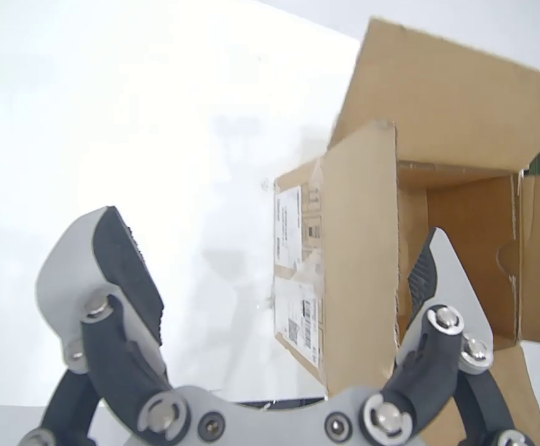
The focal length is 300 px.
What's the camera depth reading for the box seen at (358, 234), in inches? 8.9in
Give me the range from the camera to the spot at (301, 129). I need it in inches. 18.2in
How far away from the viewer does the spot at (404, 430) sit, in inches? 2.3in
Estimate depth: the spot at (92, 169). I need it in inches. 14.6in
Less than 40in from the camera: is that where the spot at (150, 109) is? Yes
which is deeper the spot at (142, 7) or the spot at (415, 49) The spot at (142, 7)
